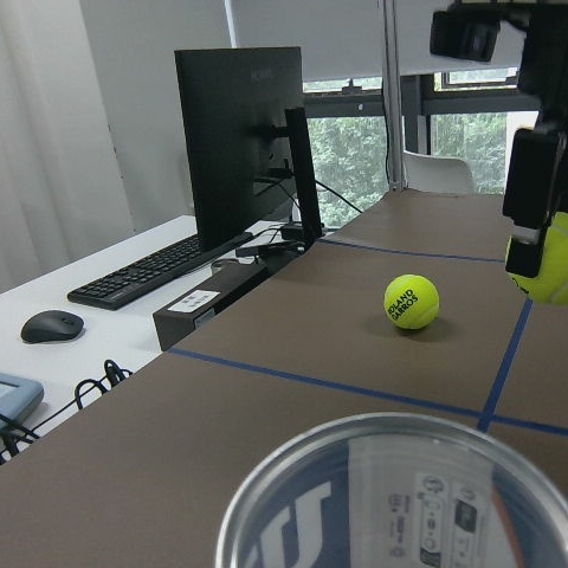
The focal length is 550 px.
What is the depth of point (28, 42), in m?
2.043
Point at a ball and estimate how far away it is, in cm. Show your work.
Pixel: (410, 302)
Endpoints: (383, 302), (438, 302)
Size in the image = 438 − 383 = 55 px
True size ≈ 6.6 cm
Distance = focal length × true size ÷ size in the image = 550 × 6.6 ÷ 55 = 66.0 cm
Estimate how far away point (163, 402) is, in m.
0.584
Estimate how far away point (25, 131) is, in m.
2.184
